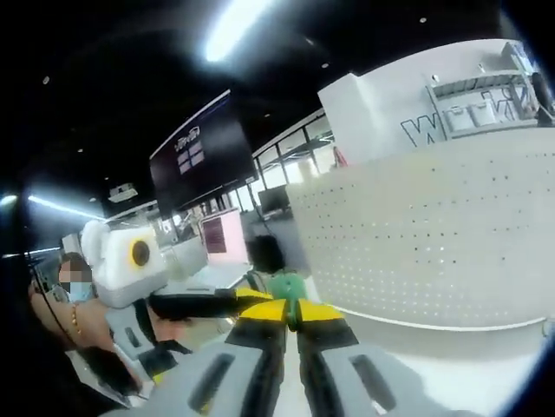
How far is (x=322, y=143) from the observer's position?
378.9cm

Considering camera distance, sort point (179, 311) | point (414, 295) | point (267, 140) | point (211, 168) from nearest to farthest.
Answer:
point (179, 311) → point (414, 295) → point (211, 168) → point (267, 140)

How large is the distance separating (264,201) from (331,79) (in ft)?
7.78

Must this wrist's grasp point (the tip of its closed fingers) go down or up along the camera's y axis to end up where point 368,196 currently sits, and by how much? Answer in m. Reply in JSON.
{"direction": "up", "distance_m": 0.085}

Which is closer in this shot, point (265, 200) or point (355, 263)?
point (355, 263)

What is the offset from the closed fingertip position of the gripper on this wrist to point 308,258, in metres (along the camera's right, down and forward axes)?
(0.041, 0.068, 0.361)

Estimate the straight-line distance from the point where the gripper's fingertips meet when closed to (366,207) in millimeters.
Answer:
240

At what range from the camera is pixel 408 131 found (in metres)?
1.99

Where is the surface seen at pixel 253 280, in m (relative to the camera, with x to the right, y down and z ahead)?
(-0.175, 0.331, 0.855)

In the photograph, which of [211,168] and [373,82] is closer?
[211,168]

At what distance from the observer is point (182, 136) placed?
62.3cm

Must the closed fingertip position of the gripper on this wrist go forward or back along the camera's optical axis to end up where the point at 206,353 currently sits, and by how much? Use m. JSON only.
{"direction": "back", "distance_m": 0.081}

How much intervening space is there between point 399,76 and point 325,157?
2.38 m

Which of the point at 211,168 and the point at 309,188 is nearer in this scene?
the point at 309,188

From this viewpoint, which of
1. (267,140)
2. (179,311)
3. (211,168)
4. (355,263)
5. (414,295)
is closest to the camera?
(179,311)

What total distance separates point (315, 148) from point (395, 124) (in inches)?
82.11

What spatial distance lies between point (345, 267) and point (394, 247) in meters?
0.14

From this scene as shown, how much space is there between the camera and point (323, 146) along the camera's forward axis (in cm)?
377.2

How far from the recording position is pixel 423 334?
0.25 metres

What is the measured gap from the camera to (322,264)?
1.498 feet

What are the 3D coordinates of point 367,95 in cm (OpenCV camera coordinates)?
(118.4, -177.6, 219.3)

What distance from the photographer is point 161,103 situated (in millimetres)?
1822

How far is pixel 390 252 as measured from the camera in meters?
0.30

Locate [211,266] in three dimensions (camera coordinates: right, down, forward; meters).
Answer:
(-0.391, 0.266, 0.837)

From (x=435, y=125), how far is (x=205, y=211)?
14.053ft

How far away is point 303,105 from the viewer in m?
3.17

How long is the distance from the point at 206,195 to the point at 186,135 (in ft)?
0.89
